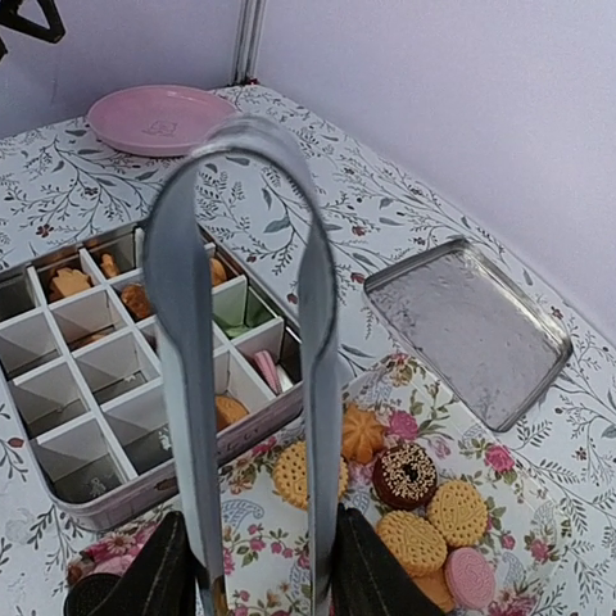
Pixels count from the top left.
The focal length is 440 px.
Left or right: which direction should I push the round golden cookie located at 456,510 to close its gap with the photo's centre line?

left

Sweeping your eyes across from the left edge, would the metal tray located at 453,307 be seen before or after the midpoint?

after

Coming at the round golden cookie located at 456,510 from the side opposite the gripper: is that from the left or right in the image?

right

